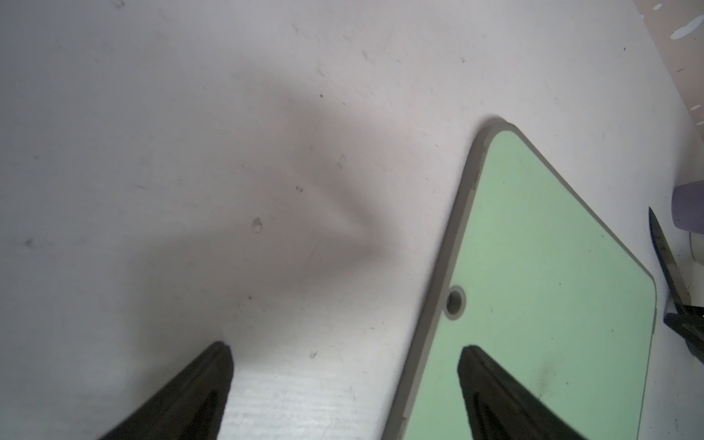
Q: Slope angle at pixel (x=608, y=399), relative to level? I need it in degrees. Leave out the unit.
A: 1
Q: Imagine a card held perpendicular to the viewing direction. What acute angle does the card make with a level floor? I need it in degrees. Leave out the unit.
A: 27
